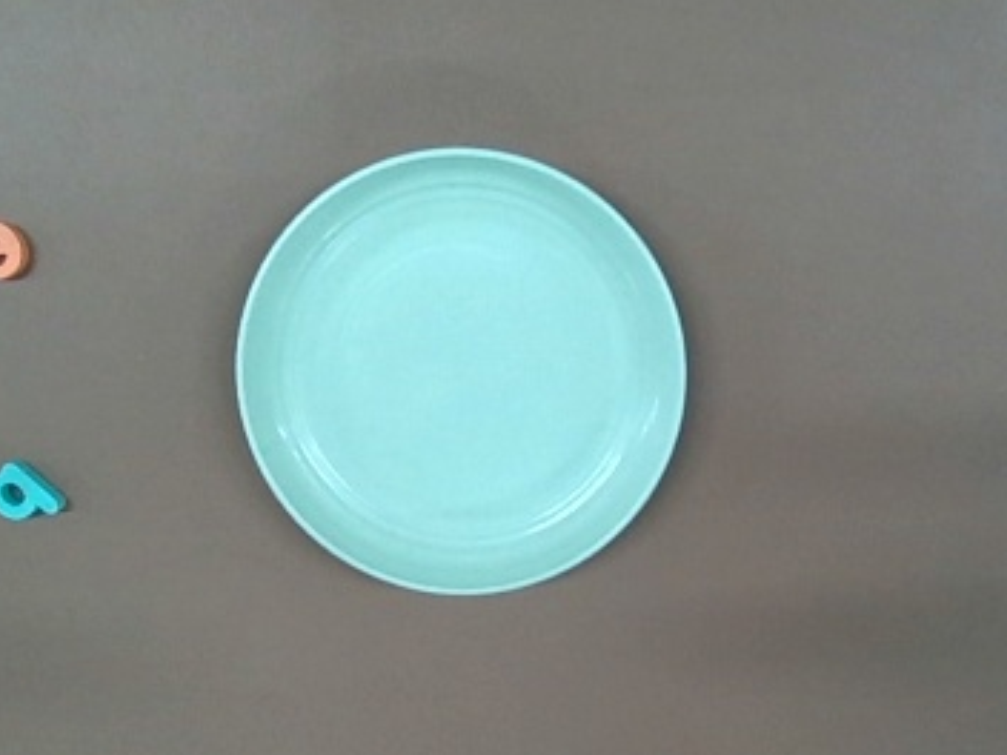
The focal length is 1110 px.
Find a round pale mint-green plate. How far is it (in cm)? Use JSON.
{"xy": [462, 373], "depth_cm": 50.6}
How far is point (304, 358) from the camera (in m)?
0.500
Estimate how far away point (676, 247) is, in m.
0.495
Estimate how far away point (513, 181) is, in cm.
47.1
